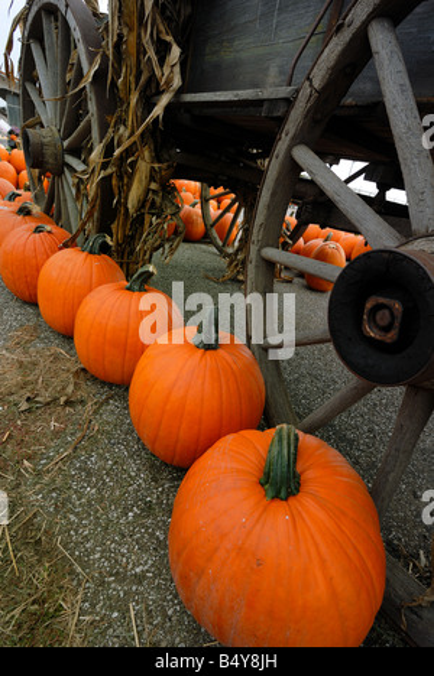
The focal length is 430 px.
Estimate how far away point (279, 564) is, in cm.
61.4
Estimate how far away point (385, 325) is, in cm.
59.4
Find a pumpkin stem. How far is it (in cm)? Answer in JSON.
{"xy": [281, 465], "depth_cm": 66.3}
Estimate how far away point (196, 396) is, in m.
0.908
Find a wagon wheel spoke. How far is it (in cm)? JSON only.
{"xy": [346, 200], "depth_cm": 84.2}
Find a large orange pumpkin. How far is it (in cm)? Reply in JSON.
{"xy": [277, 543], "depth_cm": 62.5}
